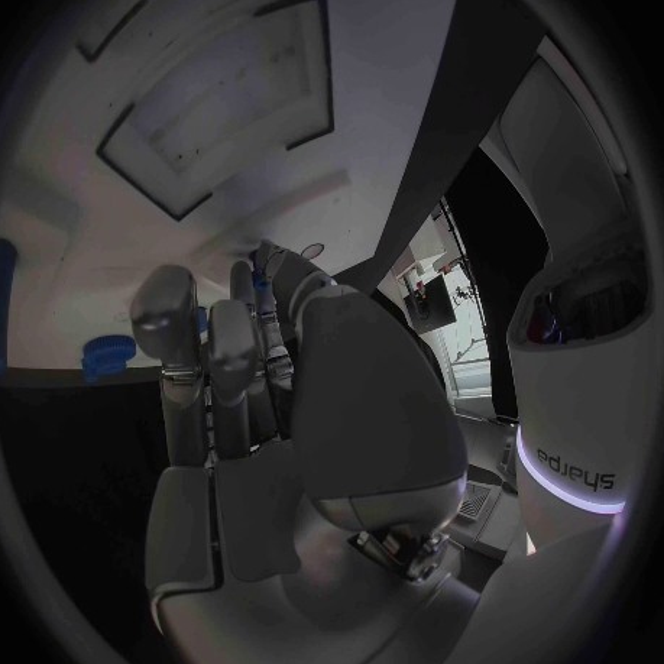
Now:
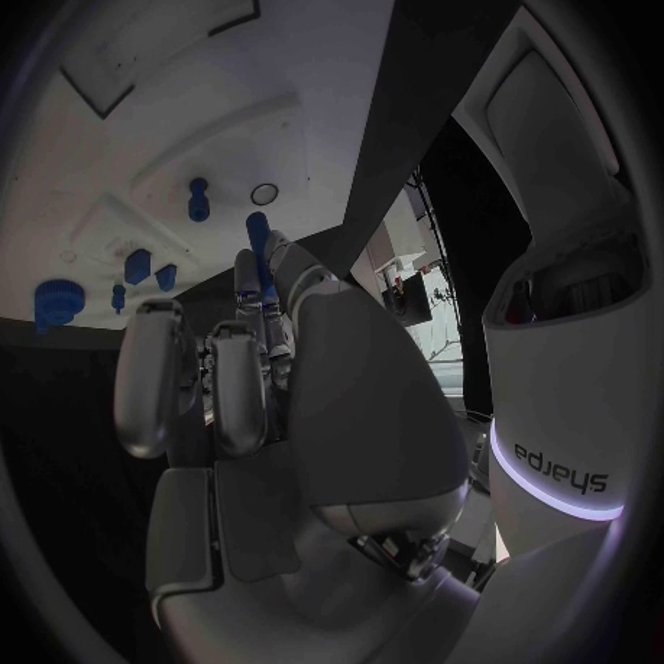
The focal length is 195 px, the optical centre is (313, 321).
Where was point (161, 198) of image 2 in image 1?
[219, 267]
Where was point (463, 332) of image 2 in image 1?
[488, 331]
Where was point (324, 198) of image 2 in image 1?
[360, 241]
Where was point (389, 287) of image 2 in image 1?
[411, 292]
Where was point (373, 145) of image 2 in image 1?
[406, 193]
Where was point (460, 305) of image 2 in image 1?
[484, 304]
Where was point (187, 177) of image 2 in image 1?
[245, 248]
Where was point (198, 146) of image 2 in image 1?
[259, 224]
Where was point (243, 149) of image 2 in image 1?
[298, 221]
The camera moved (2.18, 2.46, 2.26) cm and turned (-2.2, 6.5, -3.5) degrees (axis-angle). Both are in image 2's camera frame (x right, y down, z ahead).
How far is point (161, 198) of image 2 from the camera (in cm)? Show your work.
Match in image 1: (219, 267)
Lens distortion: too large to triangulate
Depth ≈ 9.6 cm
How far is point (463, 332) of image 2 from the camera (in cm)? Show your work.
Match in image 1: (488, 331)
Lens distortion: too large to triangulate
Depth ≈ 107.3 cm
